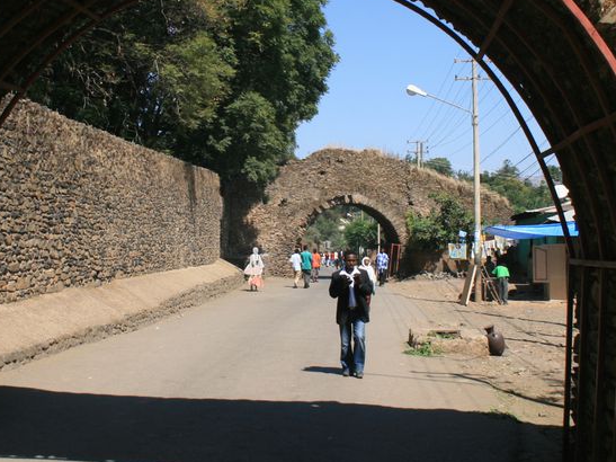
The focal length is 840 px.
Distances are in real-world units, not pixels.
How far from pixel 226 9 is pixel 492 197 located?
1808 cm

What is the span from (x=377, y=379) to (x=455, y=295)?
18.8 m

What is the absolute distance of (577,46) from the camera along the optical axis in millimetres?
5446

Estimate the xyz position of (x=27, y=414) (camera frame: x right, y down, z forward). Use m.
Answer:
(-3.16, 2.06, 9.50)

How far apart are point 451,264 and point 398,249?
161 inches

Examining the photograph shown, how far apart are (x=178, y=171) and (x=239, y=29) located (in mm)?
8650

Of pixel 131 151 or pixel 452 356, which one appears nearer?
pixel 452 356

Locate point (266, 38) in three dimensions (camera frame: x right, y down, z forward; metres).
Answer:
(-1.73, -7.97, 34.57)

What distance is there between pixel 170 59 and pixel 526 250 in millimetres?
19514

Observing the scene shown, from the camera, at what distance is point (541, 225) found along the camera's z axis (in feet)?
95.7

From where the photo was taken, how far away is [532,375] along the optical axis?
43.0 feet

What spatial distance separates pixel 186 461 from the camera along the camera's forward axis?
764 centimetres

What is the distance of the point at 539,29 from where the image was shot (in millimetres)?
6325

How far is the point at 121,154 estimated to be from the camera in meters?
21.1

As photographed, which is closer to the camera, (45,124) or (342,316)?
(342,316)

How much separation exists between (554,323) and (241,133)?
1795cm

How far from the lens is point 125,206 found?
21361mm

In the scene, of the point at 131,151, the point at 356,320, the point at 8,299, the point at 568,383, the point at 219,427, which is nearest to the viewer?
the point at 568,383

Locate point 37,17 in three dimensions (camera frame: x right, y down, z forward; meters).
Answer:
(-2.57, -2.03, 7.81)

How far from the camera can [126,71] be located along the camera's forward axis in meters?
26.0

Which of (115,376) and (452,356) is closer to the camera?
(115,376)

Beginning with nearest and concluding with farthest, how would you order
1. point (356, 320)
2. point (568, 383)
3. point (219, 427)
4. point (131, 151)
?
point (568, 383)
point (219, 427)
point (356, 320)
point (131, 151)

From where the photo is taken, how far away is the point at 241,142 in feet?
118
